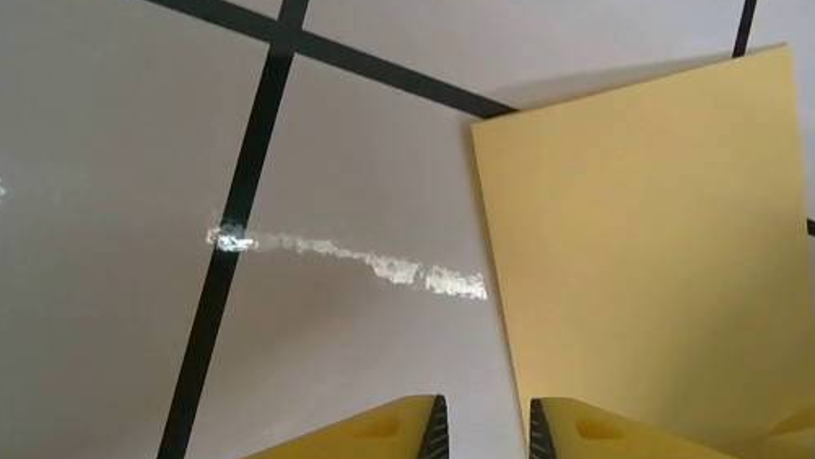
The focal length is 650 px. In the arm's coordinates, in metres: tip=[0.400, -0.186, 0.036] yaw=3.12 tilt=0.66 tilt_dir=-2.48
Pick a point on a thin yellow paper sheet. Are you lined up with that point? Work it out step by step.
Thin yellow paper sheet: at (643, 202)
Spot straight below the gripper: (412, 371)
Gap right in the picture ≈ 0.054 m
Gap up in the picture ≈ 0.028 m
Picture right, in the arm's axes = (cos(yaw), sin(yaw)) = (cos(3.12), sin(3.12)) = (-1.000, 0.022)
Picture up, in the arm's axes = (-sin(yaw), cos(yaw)) = (-0.022, -1.000)
Move = gap right * picture right + gap up * picture up = 0.054 * (-1.000, 0.022) + 0.028 * (-0.022, -1.000) = (-0.055, -0.027) m
Goal = tip + move = (0.400, -0.186) + (-0.055, -0.027) = (0.345, -0.213) m
Distance to move = sqrt((-0.055)^2 + (-0.027)^2) = 0.061 m
Lined up (within 0.02 m)? 0.061 >= 0.02, so no
